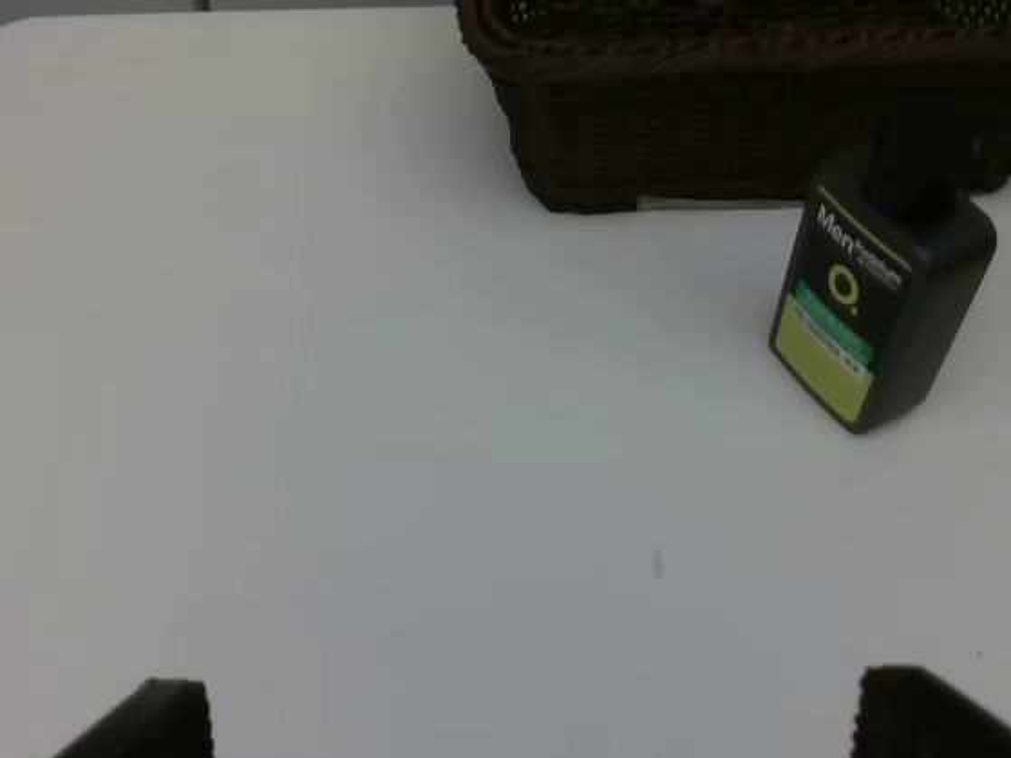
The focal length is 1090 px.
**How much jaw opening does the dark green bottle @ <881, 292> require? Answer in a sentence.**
For the dark green bottle @ <881, 292>, the width is 2.6 in.

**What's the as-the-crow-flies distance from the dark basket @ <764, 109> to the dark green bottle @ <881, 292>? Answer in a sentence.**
The distance from the dark basket @ <764, 109> to the dark green bottle @ <881, 292> is 4.9 in.

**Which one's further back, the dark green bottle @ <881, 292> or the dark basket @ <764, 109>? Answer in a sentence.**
Of the two, the dark green bottle @ <881, 292> and the dark basket @ <764, 109>, the farther is the dark basket.

